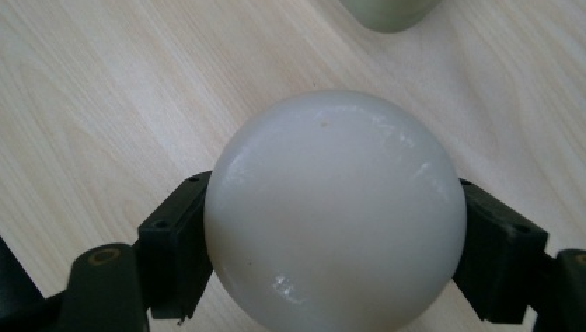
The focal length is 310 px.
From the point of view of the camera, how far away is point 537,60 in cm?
14.2

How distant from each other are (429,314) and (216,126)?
143 mm

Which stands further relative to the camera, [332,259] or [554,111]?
[554,111]

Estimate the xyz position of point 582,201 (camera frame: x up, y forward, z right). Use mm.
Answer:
(-17, 143, 137)

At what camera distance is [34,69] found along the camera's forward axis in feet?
0.538

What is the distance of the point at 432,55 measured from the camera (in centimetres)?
14.6

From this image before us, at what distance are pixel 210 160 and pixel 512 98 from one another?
0.150 metres

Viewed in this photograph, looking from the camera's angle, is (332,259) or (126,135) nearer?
(332,259)

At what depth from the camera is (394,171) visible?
69mm

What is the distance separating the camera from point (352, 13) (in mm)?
148

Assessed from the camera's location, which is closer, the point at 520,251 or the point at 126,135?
the point at 520,251

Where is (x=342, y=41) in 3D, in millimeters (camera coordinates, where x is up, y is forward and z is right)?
(61, 150, 24)

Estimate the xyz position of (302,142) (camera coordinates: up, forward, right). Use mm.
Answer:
(5, 69, 2)

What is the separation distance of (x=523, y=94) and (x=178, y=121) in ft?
0.557

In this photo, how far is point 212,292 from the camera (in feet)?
0.524

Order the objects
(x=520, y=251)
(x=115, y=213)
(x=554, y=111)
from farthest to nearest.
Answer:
(x=115, y=213)
(x=554, y=111)
(x=520, y=251)

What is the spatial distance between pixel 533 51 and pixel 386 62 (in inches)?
2.68

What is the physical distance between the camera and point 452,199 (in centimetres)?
7.2

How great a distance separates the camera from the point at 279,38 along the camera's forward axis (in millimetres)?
152

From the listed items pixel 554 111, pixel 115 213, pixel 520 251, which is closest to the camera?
pixel 520 251

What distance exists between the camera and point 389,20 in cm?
13.7
